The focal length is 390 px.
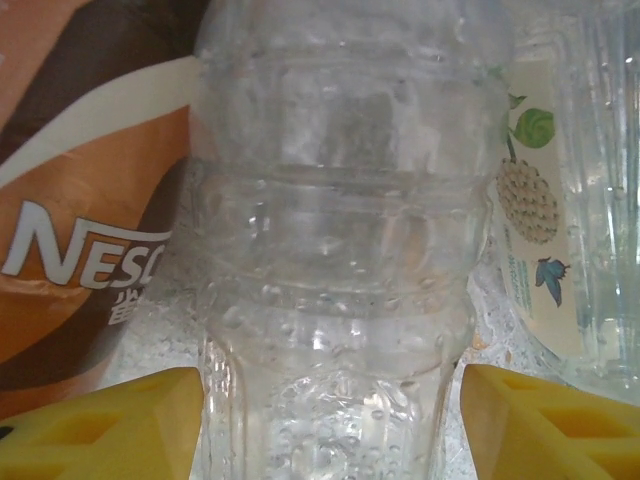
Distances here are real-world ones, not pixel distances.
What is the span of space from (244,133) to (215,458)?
11.0cm

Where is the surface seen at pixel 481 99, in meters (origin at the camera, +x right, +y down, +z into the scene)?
(0.052, -0.047, 0.130)

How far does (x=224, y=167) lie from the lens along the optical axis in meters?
0.12

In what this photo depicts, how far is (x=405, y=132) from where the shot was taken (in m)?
0.12

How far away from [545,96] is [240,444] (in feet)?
0.51

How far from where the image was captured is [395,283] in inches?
5.14

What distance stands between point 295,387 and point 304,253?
0.04 meters

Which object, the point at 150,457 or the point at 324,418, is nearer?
the point at 150,457

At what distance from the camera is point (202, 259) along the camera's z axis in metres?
0.13

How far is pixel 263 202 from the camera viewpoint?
0.12 metres

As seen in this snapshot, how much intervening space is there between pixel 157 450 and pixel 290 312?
0.06m

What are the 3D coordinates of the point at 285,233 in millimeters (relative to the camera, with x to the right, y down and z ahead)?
(-12, -2, 121)

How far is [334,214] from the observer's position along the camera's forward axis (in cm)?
12.1

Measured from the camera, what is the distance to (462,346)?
0.14 meters

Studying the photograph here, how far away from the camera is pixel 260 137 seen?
11.9 centimetres

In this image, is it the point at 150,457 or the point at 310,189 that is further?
the point at 310,189

